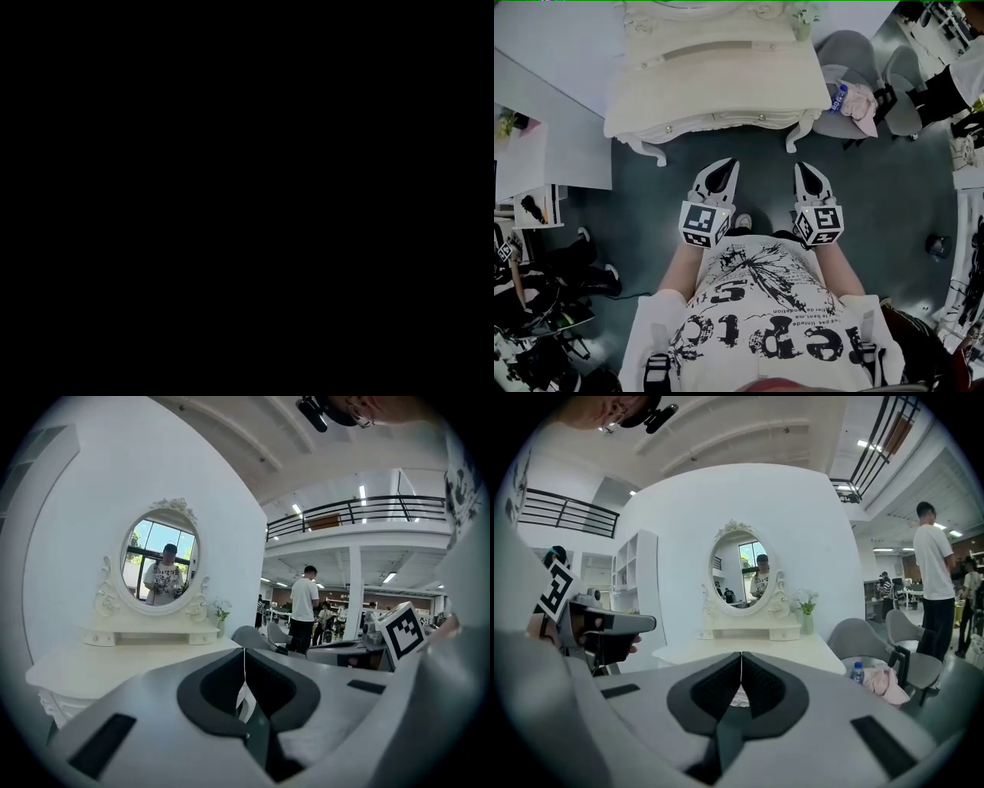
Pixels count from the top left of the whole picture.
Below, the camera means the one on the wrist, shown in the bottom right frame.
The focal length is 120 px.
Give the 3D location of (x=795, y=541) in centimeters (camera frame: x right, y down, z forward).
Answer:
(38.2, -35.7, 72.1)

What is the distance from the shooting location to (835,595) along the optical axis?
25.90 inches

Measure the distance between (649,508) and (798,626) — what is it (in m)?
2.42

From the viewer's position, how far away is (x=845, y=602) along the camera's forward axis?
0.64 meters

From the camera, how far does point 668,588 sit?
1115mm

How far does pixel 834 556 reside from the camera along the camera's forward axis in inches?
25.60

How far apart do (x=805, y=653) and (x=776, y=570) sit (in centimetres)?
50.3

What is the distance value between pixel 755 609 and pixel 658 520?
64.67 inches

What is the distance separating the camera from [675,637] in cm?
111.9

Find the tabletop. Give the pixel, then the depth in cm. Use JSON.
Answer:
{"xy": [723, 648], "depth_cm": 63.3}

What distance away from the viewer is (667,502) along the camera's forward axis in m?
1.14

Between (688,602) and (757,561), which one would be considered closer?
(757,561)

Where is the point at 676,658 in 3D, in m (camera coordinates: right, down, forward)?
(-0.348, 0.356, 0.539)

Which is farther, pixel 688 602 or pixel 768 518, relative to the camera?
pixel 688 602

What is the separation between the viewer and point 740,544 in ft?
2.77

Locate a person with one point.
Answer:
(933, 573)

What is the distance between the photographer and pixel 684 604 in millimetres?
1046

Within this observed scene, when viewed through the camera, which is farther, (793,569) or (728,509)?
(728,509)

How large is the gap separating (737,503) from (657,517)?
1.17m
